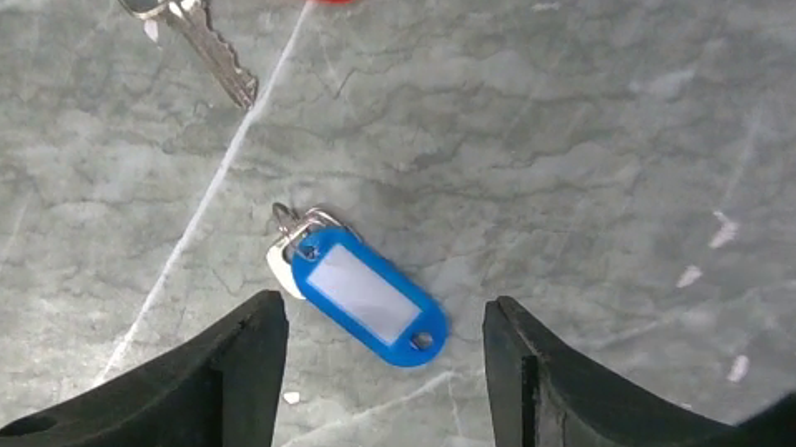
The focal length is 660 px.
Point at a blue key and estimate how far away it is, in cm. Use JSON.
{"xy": [341, 275], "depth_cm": 17.9}
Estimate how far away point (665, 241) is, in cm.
18.1
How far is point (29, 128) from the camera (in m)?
0.176
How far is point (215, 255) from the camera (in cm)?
18.1
